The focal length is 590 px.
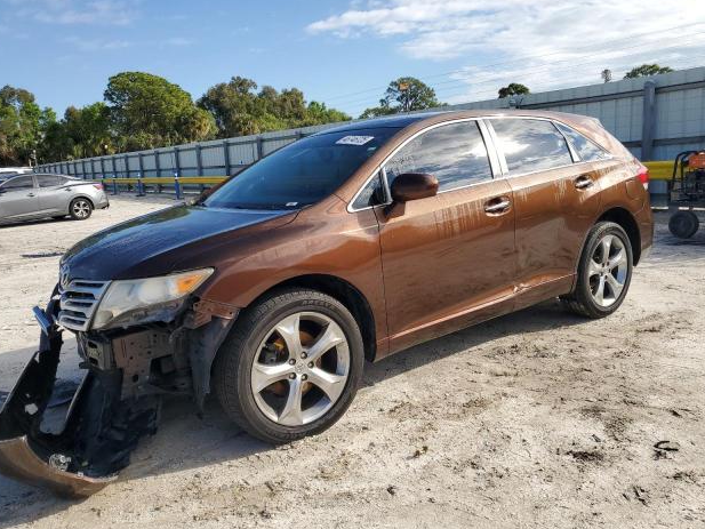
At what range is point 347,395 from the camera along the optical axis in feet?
10.7

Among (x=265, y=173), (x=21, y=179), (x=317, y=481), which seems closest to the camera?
(x=317, y=481)

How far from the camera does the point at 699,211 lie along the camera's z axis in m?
10.2

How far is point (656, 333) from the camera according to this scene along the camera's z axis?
4530 mm

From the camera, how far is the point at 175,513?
8.56ft

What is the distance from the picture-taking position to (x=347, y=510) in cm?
256

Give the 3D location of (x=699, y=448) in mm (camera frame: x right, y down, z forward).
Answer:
(1677, 888, 2866)

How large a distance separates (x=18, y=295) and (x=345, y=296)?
17.9ft

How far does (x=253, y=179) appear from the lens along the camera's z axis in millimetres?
4212

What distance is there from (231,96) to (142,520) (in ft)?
252

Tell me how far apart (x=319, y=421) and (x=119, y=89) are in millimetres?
70526

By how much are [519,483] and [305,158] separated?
2.45 metres

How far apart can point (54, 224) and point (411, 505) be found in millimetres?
15533

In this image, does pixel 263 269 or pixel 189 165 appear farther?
pixel 189 165

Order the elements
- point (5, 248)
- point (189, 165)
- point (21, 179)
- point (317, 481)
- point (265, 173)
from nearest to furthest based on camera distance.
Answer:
point (317, 481) < point (265, 173) < point (5, 248) < point (21, 179) < point (189, 165)

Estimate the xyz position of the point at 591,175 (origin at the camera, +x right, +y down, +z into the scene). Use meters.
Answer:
(1.86, -0.70, 4.63)

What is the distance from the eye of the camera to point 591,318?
16.0 ft

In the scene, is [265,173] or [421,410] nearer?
[421,410]

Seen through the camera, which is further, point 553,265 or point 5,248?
point 5,248

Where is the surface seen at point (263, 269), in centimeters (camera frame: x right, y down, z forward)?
(-44, 2, 294)

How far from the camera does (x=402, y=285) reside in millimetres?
3486

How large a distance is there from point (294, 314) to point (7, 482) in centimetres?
164

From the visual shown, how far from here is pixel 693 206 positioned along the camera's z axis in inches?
331
